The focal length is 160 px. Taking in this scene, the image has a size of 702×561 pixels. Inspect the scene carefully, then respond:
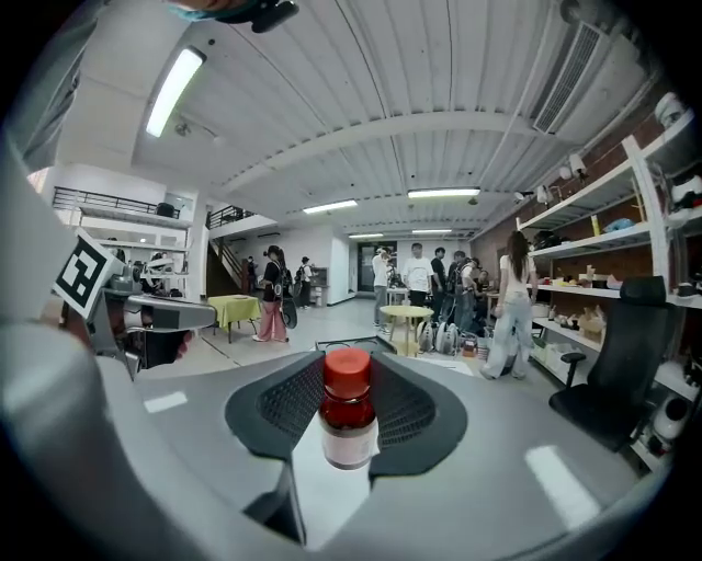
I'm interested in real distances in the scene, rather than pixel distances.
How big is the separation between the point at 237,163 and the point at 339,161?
179.3cm

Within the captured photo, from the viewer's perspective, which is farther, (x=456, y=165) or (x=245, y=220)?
(x=245, y=220)

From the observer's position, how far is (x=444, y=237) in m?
5.456

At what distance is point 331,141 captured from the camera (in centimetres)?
182.4

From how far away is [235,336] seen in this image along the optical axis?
96.97 inches

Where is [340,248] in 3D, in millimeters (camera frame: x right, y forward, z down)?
(-328, 6030, -931)

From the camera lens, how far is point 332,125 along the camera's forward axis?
5.429 ft

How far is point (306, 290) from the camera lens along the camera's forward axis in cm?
516.7

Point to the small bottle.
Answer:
(349,427)

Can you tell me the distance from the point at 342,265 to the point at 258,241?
354.9 cm

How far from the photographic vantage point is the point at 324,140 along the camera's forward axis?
72.85 inches

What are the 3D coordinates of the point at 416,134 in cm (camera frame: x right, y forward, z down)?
(87.3, 169.5, -182.2)

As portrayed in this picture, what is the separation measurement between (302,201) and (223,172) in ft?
6.413

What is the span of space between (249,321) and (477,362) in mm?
4332

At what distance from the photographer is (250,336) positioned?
2556mm

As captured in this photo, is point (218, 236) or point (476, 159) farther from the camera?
point (218, 236)

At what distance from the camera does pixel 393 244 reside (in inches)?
228.89

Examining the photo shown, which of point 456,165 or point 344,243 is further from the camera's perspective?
point 344,243
